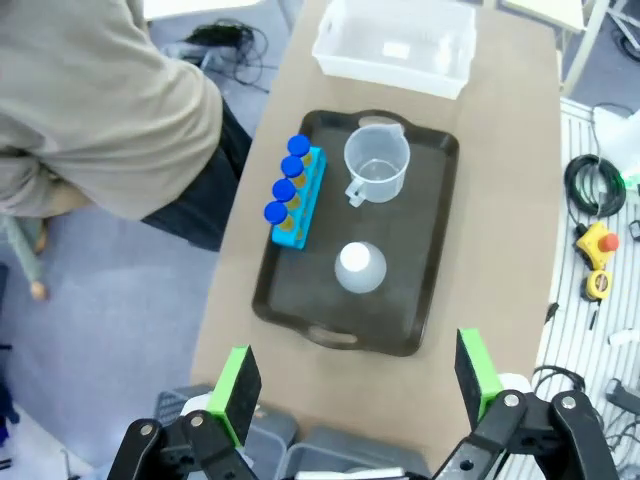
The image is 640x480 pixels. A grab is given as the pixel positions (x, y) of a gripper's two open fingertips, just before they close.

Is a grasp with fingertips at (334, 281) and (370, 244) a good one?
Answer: Yes

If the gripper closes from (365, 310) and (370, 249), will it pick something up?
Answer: No

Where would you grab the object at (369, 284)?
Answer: [[357, 295], [362, 235]]

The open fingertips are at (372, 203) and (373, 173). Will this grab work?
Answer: Yes

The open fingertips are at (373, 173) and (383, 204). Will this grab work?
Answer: Yes

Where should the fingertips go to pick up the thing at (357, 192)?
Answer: [[346, 178], [403, 188]]

